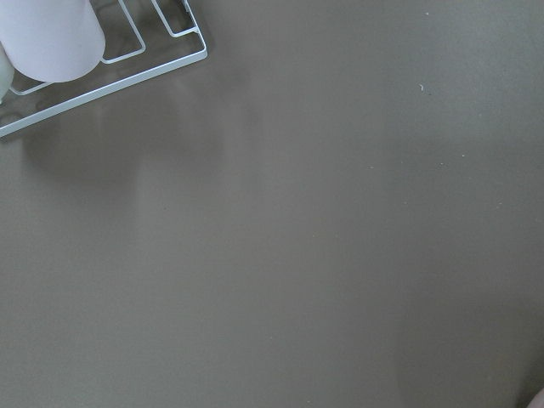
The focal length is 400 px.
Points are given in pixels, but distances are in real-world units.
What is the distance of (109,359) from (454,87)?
0.445m

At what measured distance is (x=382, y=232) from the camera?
15.75 inches

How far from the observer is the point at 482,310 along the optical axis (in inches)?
15.60

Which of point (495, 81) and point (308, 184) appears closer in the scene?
point (308, 184)

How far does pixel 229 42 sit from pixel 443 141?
0.248 metres

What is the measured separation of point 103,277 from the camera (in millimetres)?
376

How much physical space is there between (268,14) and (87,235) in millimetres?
294

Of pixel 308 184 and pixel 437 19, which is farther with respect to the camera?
pixel 437 19

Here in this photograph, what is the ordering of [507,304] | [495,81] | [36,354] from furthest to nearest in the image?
[495,81] > [507,304] > [36,354]

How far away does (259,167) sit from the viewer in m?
0.400

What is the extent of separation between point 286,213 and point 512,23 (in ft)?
1.103

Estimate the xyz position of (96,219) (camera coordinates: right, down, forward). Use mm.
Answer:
(-170, 13, 383)

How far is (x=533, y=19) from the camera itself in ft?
1.454

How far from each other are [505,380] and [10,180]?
1.715 ft

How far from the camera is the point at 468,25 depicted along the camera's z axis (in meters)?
0.437

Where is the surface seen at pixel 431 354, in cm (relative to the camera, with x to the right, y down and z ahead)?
(15.6, 14.6, 38.7)

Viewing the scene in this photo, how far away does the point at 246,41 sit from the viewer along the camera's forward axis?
41.7 centimetres

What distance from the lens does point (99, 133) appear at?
0.394 meters

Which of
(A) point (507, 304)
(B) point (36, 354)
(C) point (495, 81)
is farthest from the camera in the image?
(C) point (495, 81)

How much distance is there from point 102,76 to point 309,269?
0.933 ft

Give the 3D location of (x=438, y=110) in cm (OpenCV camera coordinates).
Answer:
(17.6, -10.3, 42.1)

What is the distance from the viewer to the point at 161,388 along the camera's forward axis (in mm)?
367

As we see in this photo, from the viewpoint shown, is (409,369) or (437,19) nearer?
(409,369)
